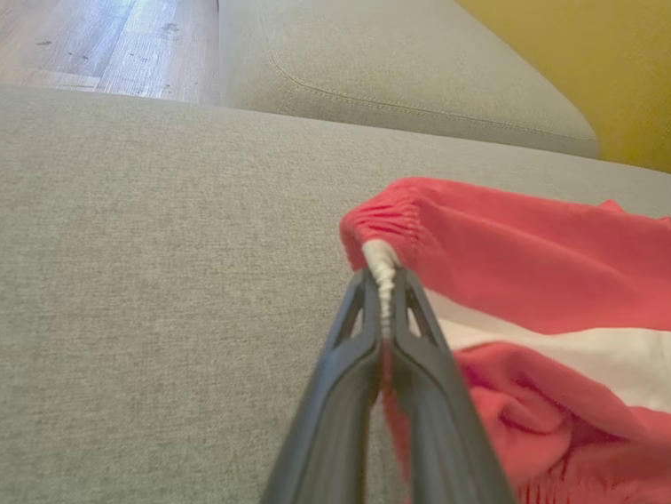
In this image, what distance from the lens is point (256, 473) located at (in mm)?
149

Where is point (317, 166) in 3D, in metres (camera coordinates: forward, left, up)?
(0.295, 0.012, 0.058)

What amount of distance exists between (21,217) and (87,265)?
0.144ft

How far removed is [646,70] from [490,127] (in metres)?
0.316

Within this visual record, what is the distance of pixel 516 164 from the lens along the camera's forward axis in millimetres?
384

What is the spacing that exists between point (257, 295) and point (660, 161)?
0.747m

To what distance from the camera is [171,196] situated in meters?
0.237

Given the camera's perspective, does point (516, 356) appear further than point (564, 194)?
No

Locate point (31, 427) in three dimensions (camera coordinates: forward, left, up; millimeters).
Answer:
(146, 96, -56)

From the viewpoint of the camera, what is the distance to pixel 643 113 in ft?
2.111

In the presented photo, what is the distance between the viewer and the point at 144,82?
110.9cm

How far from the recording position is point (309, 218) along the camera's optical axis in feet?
0.813

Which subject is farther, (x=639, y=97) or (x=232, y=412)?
(x=639, y=97)

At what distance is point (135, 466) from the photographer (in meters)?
0.144

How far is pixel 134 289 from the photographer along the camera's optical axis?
7.49 inches

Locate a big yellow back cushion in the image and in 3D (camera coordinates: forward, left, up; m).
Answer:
(640,24), at (0.650, -0.503, 0.378)

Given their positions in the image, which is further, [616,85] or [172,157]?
[616,85]

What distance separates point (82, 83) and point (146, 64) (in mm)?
199
